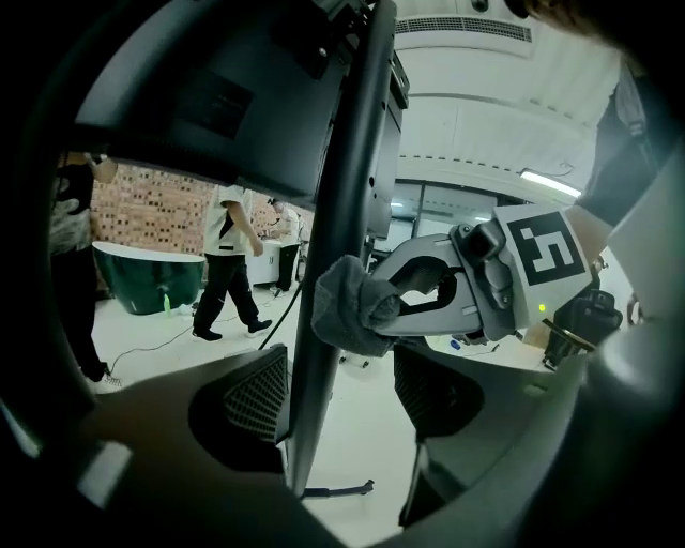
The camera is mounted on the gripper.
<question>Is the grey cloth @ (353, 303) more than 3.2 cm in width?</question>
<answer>Yep.</answer>
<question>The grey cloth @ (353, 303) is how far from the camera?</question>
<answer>0.110 m.</answer>
